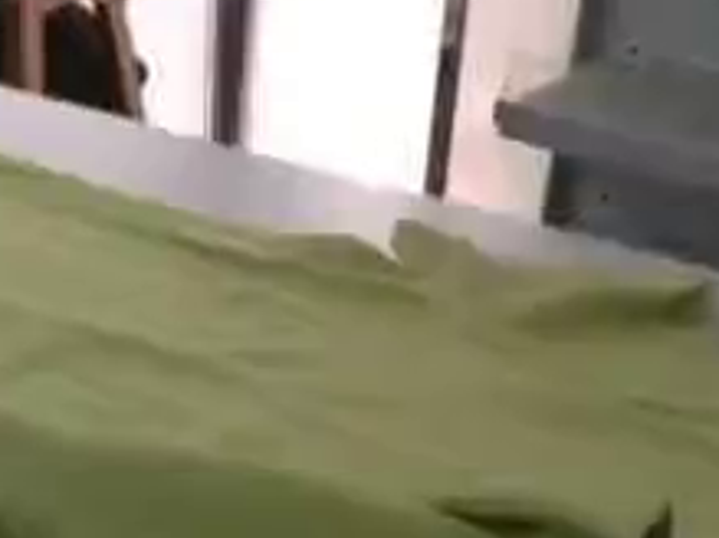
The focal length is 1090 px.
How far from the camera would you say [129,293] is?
43.9 centimetres

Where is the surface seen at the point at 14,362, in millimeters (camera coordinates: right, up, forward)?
(-108, -31, 380)

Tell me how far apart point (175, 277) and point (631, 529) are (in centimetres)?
22.3

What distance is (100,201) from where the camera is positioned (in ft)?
1.718

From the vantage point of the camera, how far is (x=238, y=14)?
1.952m

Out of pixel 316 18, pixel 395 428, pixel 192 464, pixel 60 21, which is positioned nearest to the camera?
pixel 192 464

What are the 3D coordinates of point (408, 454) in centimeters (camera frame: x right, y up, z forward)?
(1.6, -5.8, 34.2)

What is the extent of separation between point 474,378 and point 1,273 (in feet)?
0.601

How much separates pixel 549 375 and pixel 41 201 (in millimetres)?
249

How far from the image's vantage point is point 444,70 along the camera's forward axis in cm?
102.5

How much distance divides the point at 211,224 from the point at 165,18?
62.89 inches

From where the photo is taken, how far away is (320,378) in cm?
38.4

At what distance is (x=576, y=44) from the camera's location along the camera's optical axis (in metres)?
1.428

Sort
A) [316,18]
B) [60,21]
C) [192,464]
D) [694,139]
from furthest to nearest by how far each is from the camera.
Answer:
[316,18] → [60,21] → [694,139] → [192,464]

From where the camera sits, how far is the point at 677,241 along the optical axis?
1.408 metres

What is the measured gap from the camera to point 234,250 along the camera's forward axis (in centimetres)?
47.8

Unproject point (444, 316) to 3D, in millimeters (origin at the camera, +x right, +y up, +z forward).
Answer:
(35, -19, 441)

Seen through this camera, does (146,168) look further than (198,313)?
Yes

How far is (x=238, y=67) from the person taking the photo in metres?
1.983

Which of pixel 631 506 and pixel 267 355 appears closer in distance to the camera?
pixel 631 506

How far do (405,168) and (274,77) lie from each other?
282 mm

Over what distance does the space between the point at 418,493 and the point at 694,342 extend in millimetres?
177
